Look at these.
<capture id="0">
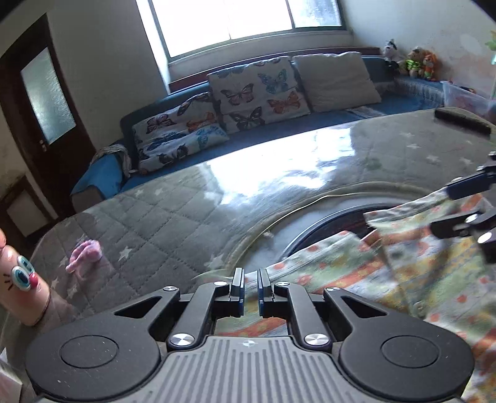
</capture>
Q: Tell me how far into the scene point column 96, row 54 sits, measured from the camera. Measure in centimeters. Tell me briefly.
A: It's about 111.9 cm away.
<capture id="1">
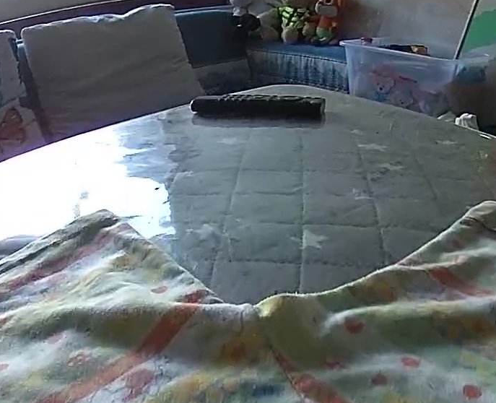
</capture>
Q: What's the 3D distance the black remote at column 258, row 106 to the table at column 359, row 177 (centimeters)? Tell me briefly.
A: Roughly 23.9 cm.
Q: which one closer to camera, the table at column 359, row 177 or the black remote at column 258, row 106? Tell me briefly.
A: Should be the table.
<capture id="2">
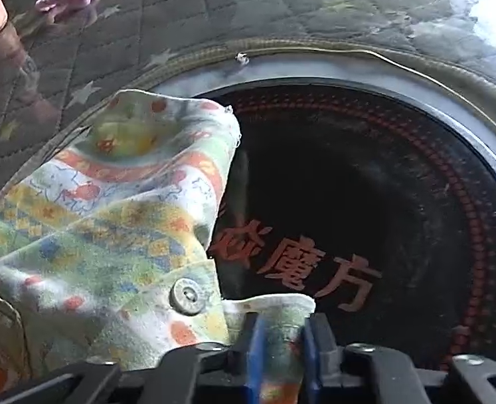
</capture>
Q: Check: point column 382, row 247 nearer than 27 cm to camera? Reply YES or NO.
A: YES
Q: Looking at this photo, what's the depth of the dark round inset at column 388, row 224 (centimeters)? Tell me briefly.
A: That's 20.3 cm.
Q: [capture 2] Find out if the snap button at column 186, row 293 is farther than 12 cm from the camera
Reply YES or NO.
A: YES
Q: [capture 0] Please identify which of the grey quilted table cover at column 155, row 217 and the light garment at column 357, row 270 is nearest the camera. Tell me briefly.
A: The nearer one is the light garment.
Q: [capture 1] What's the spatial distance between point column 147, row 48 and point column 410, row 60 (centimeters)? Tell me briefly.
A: 92.8 cm or so.
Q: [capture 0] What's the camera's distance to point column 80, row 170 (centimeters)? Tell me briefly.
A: The depth is 178.2 cm.
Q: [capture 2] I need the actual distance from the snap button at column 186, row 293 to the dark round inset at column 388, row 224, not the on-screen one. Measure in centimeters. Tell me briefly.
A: My estimate is 9.2 cm.
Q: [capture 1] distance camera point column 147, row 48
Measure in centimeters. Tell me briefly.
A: Close to 192.0 cm.
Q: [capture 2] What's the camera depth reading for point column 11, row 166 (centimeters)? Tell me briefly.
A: Looks like 28.9 cm.
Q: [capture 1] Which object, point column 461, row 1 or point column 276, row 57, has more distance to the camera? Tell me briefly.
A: Point column 276, row 57 is more distant.
